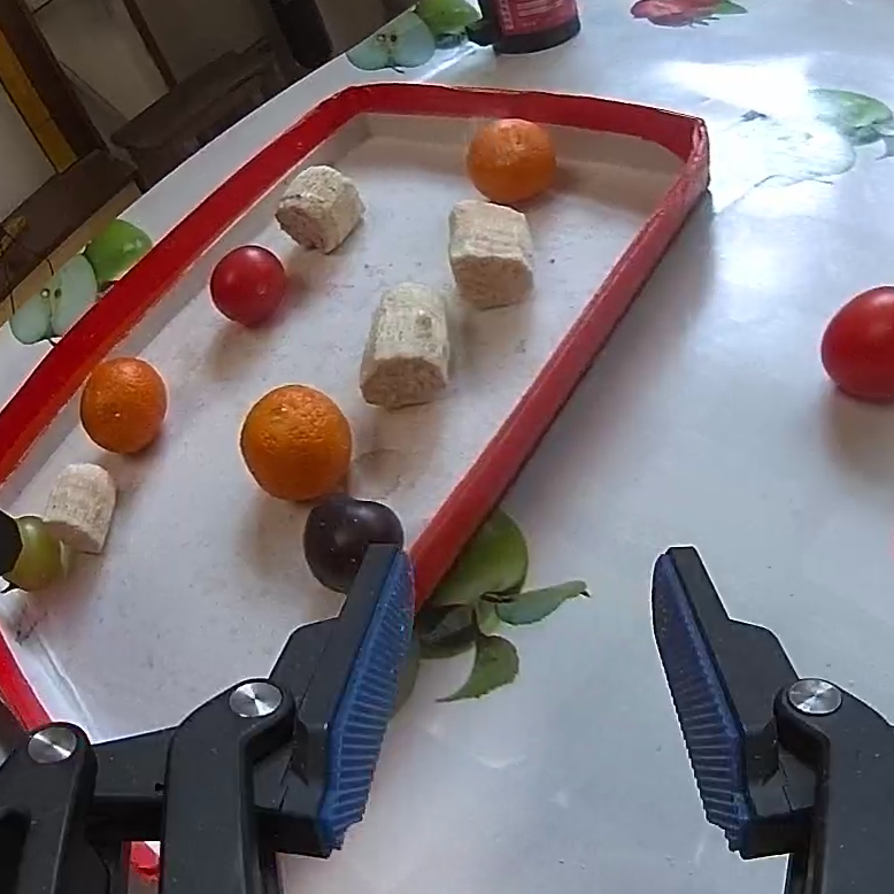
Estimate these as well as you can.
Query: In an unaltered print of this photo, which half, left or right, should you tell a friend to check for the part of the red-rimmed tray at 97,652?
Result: Left.
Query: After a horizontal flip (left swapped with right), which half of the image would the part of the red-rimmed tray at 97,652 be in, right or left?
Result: Right.
